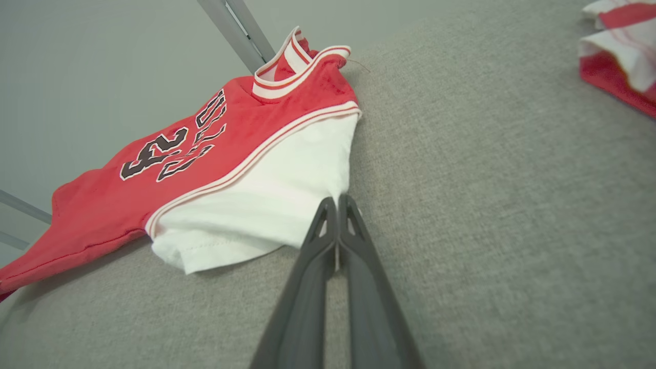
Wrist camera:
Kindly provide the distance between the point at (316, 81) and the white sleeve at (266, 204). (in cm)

10 cm

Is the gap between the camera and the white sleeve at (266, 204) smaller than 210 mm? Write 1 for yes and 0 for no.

1

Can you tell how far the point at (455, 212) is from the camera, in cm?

10 cm

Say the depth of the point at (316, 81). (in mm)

184 mm

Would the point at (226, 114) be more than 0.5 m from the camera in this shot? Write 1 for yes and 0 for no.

0

